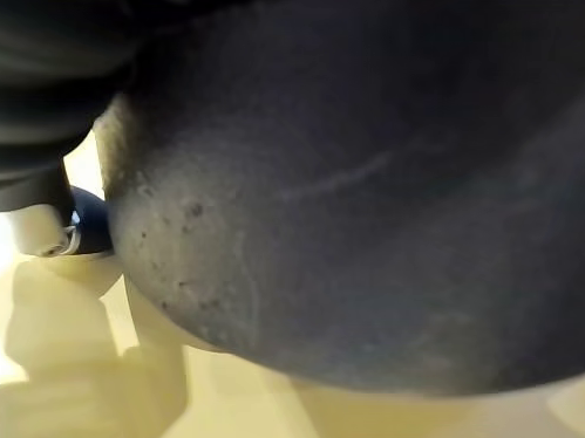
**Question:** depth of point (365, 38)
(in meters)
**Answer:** 0.070 meters

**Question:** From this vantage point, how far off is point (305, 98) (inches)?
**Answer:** 3.0 inches

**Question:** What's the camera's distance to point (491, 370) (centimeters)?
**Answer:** 9.8 centimeters

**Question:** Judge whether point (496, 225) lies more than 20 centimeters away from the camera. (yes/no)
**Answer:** no

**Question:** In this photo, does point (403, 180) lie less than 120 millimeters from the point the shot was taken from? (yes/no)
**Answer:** yes

